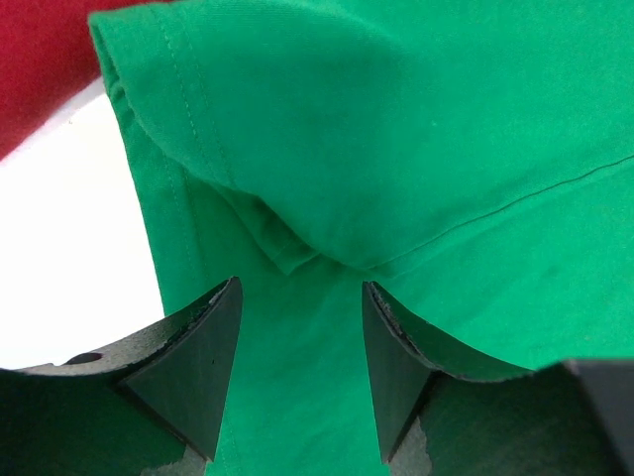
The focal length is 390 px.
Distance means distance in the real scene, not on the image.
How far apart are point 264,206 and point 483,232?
4.23 inches

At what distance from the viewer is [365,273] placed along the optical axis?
0.179 metres

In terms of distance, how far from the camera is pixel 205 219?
0.518 feet

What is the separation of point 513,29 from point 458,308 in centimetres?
13.0

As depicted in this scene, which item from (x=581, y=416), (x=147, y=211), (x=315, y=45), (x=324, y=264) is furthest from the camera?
(x=324, y=264)

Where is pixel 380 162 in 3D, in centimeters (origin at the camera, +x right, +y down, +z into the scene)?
(2.6, -3.2, 15.7)

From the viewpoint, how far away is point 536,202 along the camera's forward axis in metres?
0.189

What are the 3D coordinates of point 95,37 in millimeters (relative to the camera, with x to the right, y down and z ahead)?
(-61, -57, 107)

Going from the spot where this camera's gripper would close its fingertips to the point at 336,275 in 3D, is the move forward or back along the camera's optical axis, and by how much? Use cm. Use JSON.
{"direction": "forward", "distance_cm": 2.8}

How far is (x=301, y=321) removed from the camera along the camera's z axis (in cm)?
18.0

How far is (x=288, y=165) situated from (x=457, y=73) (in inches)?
3.23

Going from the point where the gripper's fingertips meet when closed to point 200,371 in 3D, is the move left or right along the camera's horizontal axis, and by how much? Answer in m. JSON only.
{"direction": "left", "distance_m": 0.024}

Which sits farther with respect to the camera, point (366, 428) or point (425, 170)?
point (366, 428)

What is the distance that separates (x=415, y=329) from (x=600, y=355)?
20.4cm

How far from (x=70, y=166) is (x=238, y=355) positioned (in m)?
0.104

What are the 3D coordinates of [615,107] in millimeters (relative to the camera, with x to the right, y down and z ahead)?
(144, -64, 184)

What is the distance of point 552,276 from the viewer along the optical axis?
205 mm

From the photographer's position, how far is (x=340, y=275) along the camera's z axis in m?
0.177

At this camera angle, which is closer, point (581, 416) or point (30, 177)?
point (581, 416)

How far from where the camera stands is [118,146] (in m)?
0.146

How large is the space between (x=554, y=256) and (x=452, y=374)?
17.5cm

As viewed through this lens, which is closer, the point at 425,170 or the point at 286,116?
the point at 286,116

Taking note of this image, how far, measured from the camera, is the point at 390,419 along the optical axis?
9.8 centimetres

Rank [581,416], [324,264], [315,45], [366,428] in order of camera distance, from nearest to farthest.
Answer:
[581,416] → [315,45] → [324,264] → [366,428]

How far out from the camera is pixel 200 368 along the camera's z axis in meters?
0.100

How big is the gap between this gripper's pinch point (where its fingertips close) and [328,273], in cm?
2.9

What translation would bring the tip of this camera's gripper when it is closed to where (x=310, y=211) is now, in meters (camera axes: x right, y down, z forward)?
(0.004, -0.029, 0.000)
